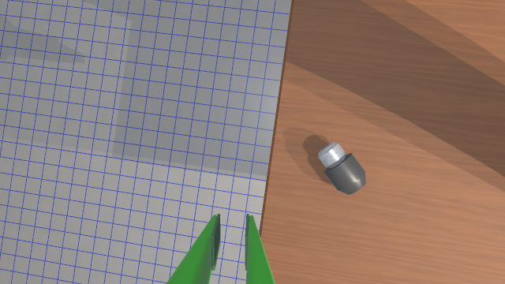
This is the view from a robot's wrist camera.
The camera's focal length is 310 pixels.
Only counting the approach direction, the plug located at [342, 169] is forward of the fingertip plane by 0.067 m.
Only counting the approach direction, the point at [286, 46] is forward of the fingertip plane by 0.113 m.
Only counting the approach direction, the point at [470, 65] is forward of the fingertip plane by 0.099 m.
Only counting the approach direction, the point at [432, 161] is forward of the fingertip plane by 0.086 m.
In this image, the plug located at [342, 169] sits on the gripper's right.
